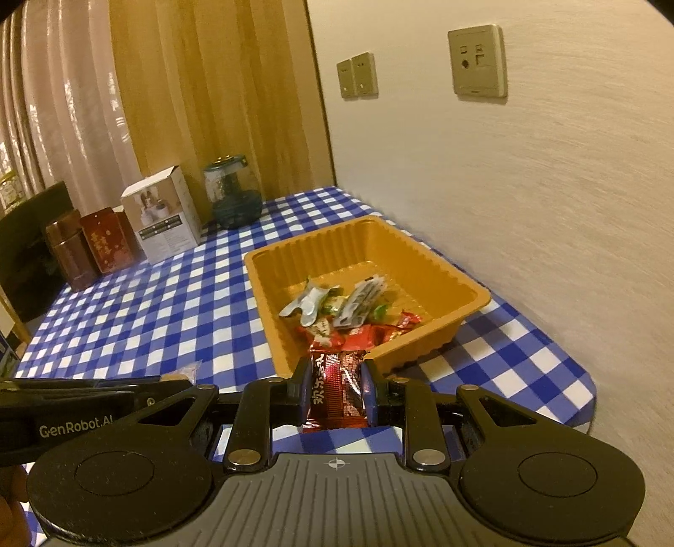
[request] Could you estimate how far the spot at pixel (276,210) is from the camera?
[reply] 78.5 centimeters
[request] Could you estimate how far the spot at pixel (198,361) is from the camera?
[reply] 37.8 centimeters
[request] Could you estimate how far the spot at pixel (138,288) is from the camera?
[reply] 58.4 centimeters
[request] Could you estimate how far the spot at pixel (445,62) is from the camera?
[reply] 30.7 centimeters
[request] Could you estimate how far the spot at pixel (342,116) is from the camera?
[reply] 67.8 centimeters
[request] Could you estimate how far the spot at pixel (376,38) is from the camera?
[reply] 41.2 centimeters
